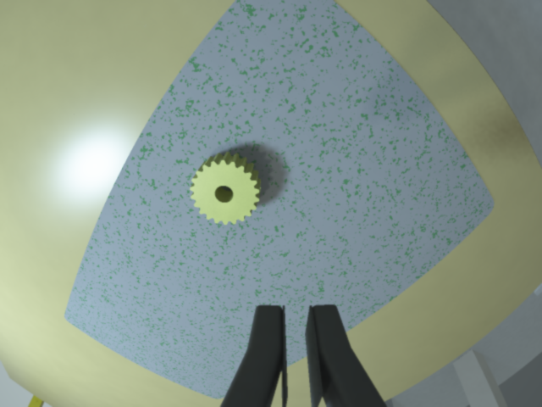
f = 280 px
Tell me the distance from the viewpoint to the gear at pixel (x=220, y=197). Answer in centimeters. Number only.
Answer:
21.2
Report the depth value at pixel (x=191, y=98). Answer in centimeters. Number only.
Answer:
19.3
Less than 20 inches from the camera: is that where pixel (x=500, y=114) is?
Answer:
yes
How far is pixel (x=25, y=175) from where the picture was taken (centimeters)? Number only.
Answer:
22.3
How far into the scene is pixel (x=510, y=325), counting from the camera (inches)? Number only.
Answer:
64.5
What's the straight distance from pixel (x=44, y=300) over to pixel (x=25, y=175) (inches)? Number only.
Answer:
8.8
